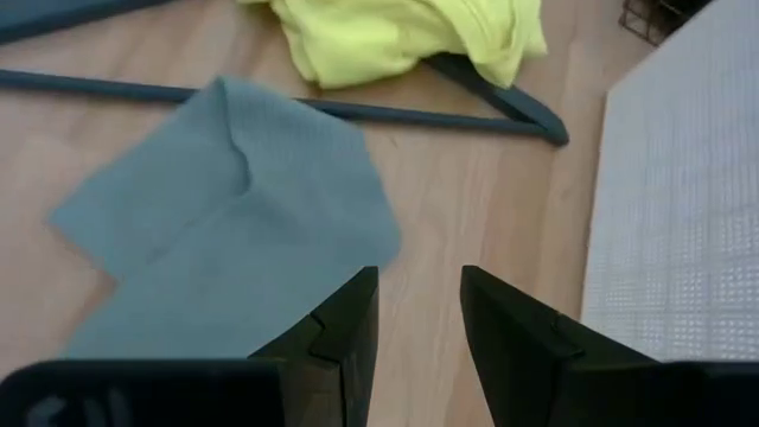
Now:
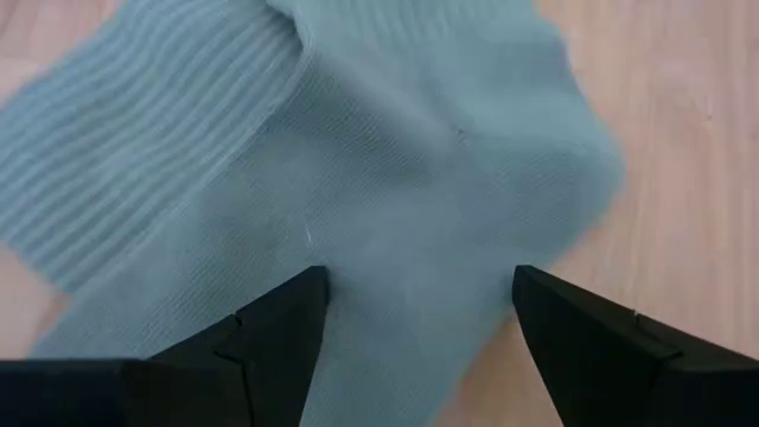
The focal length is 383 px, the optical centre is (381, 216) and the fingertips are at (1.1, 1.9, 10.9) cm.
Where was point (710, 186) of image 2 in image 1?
[445, 260]
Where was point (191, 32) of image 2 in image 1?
[192, 153]
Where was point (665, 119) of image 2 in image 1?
[429, 223]
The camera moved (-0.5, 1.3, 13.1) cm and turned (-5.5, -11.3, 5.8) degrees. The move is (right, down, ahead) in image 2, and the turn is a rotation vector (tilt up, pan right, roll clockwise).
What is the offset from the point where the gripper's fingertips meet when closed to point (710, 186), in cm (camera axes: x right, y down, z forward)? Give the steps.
In image 1: (445, 260)
Lens distortion: small
Without the rotation = (445, 260) rotated by (5.5, 11.3, -5.8) degrees = (528, 213)
Parallax in x = 528 − 710 = -182 px
Pixels from centre = 528 − 381 = 147 px
Depth = (focal length × move right − pixels from centre × move ahead) / parallax = (383 × (-0.5) − 147 × 13.1) / (-182) = (-191.5 − 1925.7) / (-182) = -2117.2 / (-182) = 11.6 cm
Right of the camera = (x − centre x) × depth / focal length = (710 − 381) × 11.6 / 383 = 10.0 cm
Down from the camera = (y − centre y) × depth / focal length = (186 − 216) × 11.6 / 383 = -0.9 cm
Offset = (right, down, depth) − fingertips = (10.0, -0.9, 11.6) − (1.1, 1.9, 10.9) = (8.9, -2.8, 0.7) cm
Between the fingers? no
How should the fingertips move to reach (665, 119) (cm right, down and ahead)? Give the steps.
In image 1: (429, 223)
Lens distortion: small
Without the rotation = (429, 223) rotated by (5.5, 11.3, -5.8) degrees = (508, 176)
Parallax in x = 508 − 665 = -157 px
Pixels from centre = 508 − 381 = 127 px
Depth = (focal length × move right − pixels from centre × move ahead) / parallax = (383 × (-0.5) − 127 × 13.1) / (-157) = (-191.5 − 1663.7) / (-157) = -1855.2 / (-157) = 11.8 cm
Right of the camera ≈ 8.9 cm
Down from the camera ≈ -3.0 cm
Offset = (right, down, depth) − fingertips = (8.9, -3.0, 11.8) − (1.1, 1.9, 10.9) = (7.8, -4.9, 0.9) cm
Between the fingers? no
